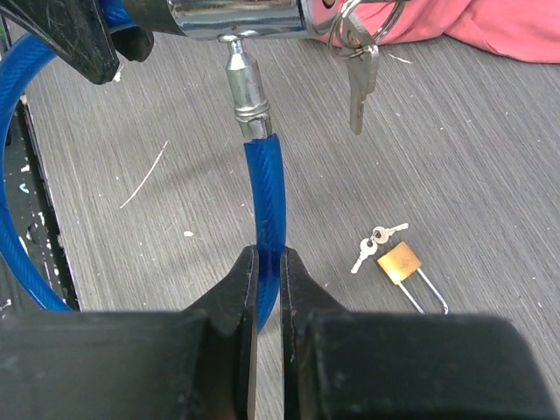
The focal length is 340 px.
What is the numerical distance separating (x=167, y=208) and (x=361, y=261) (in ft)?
0.607

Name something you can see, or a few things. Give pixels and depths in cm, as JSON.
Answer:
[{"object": "small brass padlock", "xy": [398, 261], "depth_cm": 28.6}, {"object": "metal pin", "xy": [245, 87], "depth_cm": 10.5}]

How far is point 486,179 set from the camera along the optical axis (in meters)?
0.309

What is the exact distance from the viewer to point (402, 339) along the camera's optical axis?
3.3 centimetres

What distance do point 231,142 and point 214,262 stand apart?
4.61 inches

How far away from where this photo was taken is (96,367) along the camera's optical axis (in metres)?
0.031

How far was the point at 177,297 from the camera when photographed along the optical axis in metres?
0.306

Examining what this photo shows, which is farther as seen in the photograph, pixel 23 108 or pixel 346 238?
pixel 23 108

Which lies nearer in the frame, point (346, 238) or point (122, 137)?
point (346, 238)

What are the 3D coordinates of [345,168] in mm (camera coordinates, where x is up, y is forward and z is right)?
(42, 321, 65)

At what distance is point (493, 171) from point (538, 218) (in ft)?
0.178

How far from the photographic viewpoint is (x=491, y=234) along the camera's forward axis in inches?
11.75

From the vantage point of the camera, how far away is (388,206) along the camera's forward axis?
0.310 metres

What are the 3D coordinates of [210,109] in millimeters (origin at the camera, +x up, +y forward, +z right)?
(104, 344, -65)

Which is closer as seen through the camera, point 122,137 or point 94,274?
point 94,274

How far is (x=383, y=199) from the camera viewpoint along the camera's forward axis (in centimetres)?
31.2

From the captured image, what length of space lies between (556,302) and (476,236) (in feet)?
0.264

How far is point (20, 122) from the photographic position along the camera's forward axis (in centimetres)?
35.8
